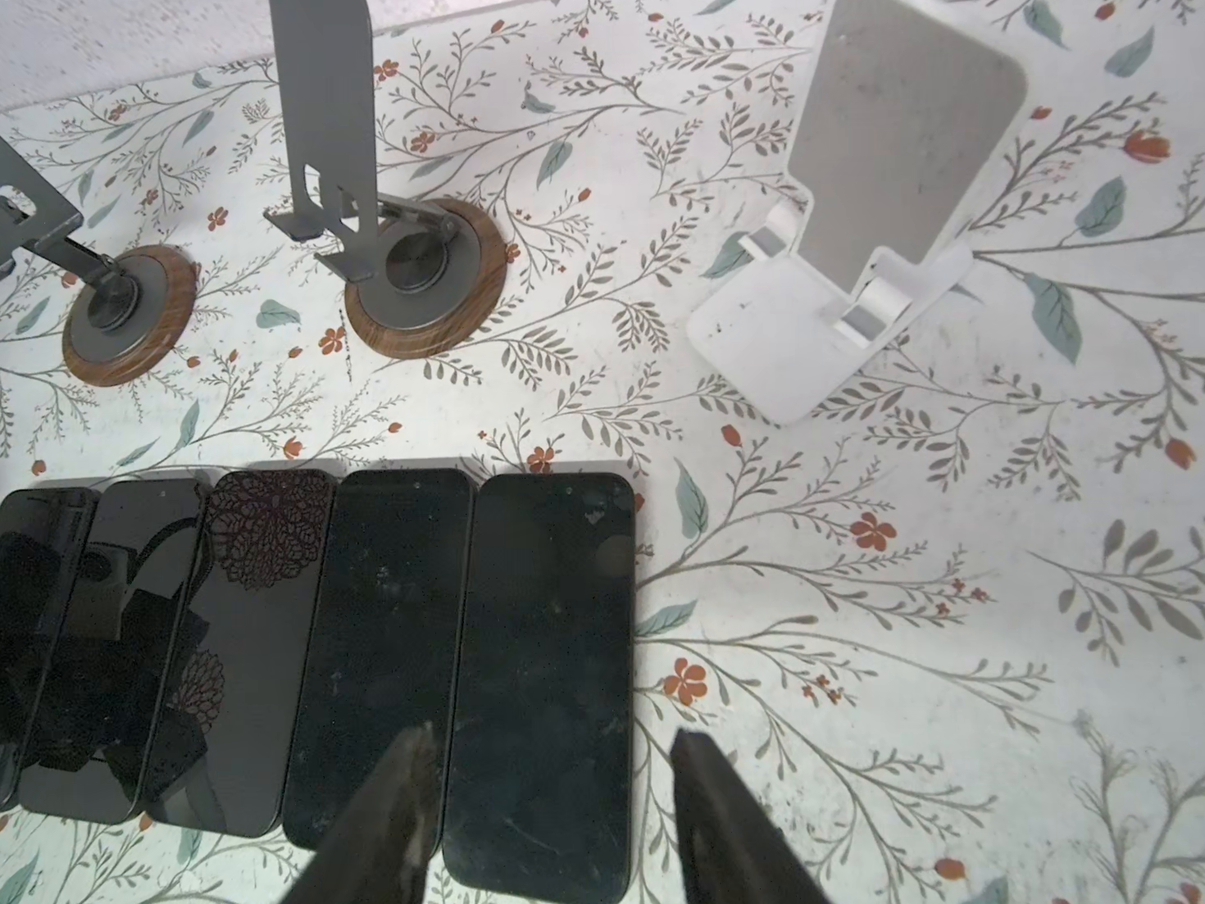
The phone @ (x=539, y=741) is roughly 69 mm across.
